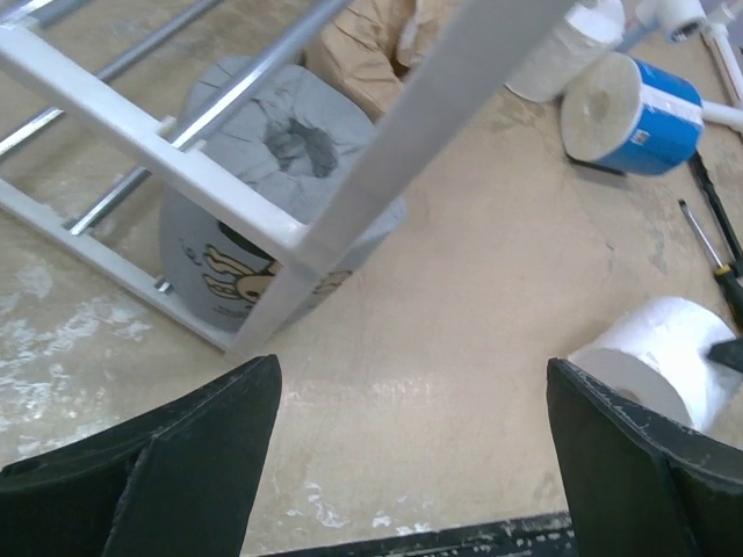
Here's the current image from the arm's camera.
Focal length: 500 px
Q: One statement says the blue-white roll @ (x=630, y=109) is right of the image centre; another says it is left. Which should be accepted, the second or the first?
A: the first
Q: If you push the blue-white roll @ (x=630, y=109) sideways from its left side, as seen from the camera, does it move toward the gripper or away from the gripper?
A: away from the gripper
